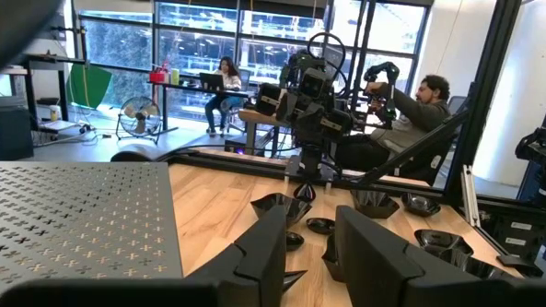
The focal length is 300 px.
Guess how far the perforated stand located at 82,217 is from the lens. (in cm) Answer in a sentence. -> The range from the camera to the perforated stand located at 82,217 is 22.2cm.
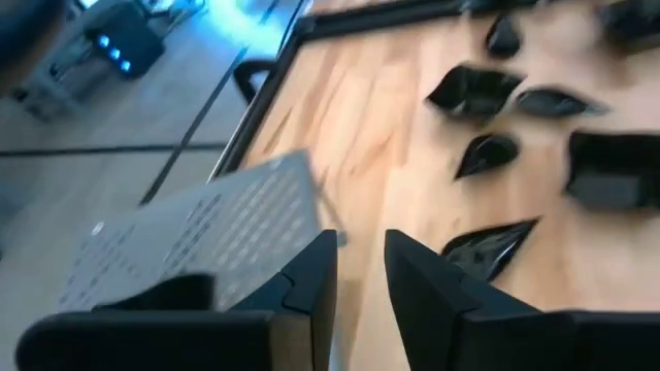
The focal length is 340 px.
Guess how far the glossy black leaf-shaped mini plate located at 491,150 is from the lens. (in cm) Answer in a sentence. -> The range from the camera to the glossy black leaf-shaped mini plate located at 491,150 is 36.1cm.
